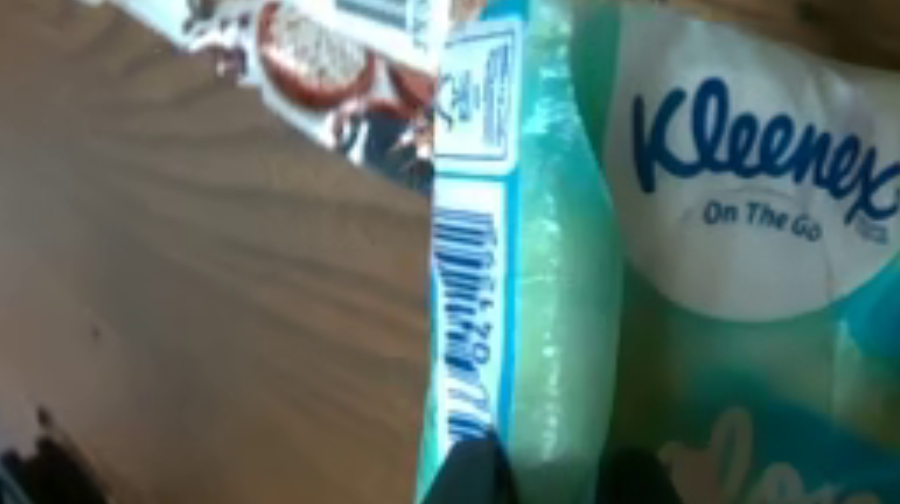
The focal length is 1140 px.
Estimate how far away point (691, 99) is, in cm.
9.5
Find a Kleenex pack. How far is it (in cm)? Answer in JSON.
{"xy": [695, 180], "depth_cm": 9.6}
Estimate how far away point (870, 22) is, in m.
0.13
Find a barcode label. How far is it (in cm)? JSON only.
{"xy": [471, 201], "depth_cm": 9.2}
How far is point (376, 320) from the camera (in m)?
0.23
